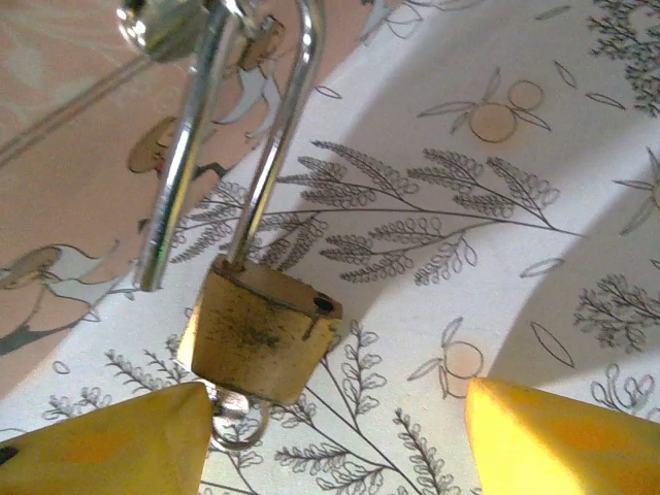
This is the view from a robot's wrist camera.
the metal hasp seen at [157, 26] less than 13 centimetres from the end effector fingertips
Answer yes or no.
Yes.
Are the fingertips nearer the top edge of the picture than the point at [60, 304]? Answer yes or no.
No.
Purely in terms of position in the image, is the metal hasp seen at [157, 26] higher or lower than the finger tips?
Higher.
